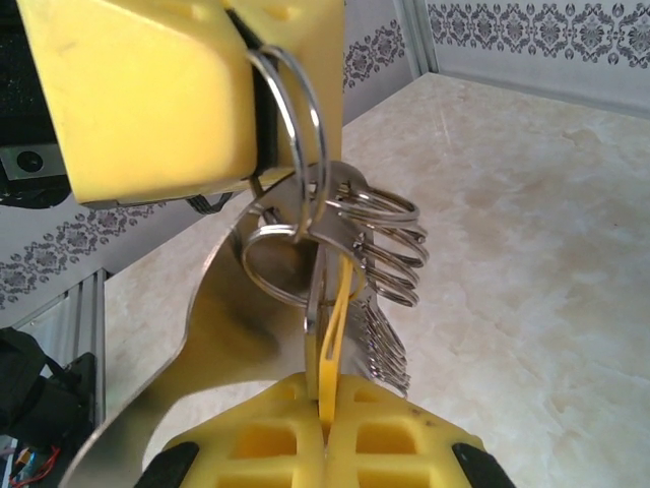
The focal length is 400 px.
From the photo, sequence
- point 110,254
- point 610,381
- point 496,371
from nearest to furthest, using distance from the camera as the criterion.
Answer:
1. point 610,381
2. point 496,371
3. point 110,254

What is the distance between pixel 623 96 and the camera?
0.500m

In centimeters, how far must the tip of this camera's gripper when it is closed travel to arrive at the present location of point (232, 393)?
34.9

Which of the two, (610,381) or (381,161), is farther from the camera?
(381,161)

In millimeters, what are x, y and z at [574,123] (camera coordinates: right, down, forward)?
(312, -156, 495)

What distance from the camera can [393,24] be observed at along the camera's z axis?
740 millimetres

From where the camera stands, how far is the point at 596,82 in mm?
520

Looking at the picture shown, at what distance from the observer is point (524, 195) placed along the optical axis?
0.445 m

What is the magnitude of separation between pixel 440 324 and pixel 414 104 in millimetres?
456

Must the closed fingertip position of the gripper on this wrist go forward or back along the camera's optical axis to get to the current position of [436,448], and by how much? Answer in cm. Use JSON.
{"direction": "back", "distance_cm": 3.2}

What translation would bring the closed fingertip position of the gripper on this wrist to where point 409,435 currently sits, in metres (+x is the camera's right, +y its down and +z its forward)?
(0.014, -0.003, -0.024)

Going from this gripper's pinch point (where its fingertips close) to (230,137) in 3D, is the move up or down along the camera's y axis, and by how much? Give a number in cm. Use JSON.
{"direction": "up", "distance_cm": 4.9}

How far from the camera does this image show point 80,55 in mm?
51

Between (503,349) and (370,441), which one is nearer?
(370,441)

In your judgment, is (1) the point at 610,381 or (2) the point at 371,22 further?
(2) the point at 371,22

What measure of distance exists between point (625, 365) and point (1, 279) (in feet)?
2.736

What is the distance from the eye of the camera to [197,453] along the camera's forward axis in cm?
6.1

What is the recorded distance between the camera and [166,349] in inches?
19.59

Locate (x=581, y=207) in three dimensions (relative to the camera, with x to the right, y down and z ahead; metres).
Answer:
(0.261, -0.041, 0.403)

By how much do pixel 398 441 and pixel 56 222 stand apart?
0.734 m

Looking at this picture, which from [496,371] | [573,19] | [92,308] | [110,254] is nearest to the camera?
[496,371]

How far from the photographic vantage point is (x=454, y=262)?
0.418 metres

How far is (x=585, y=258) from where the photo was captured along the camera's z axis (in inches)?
14.26

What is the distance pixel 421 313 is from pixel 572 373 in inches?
5.24

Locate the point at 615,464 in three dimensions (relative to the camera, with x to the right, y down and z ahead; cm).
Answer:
(18.7, 13.8, 25.4)

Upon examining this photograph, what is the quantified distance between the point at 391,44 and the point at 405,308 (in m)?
0.574

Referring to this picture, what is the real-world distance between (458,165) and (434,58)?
360mm
